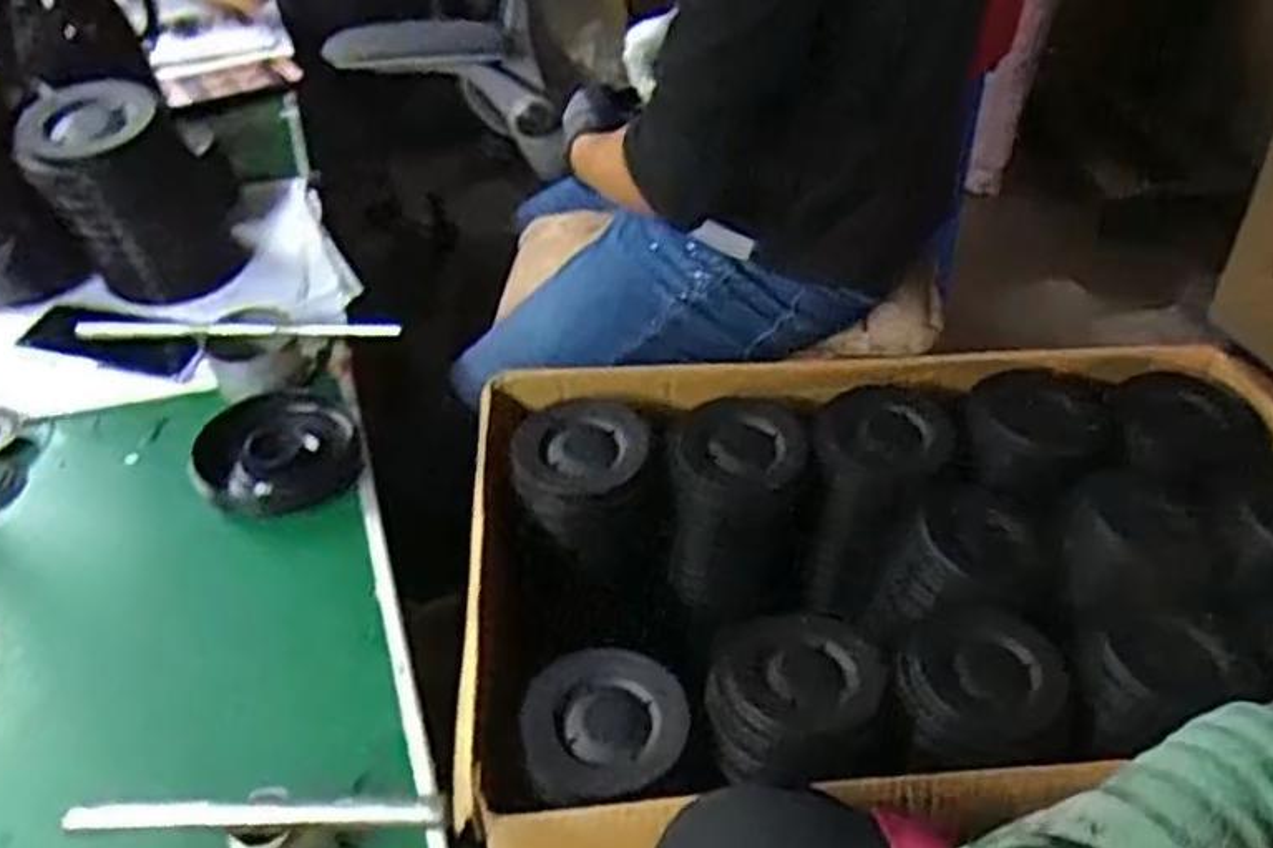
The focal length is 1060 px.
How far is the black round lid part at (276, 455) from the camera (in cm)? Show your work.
Opposite edges: (190, 457), (363, 457)
True size ≈ 13.8 cm
Size in the image = 363 − 190 = 173 px
Depth = focal length × true size / size in the image = 1060 × 13.8 / 173 = 84.6 cm
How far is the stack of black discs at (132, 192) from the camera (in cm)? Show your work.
Opposite edges: (61, 86), (217, 290)
True size ≈ 23.3 cm
Size in the image = √((217 − 61)² + (290 − 86)²) = 257 px
Depth = focal length × true size / size in the image = 1060 × 23.3 / 257 = 96.1 cm
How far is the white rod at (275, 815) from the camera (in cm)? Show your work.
Opposite edges: (62, 815), (444, 811)
True size ≈ 20.9 cm
Size in the image = √((444 − 62)² + (815 − 811)²) = 382 px
Depth = focal length × true size / size in the image = 1060 × 20.9 / 382 = 58.0 cm
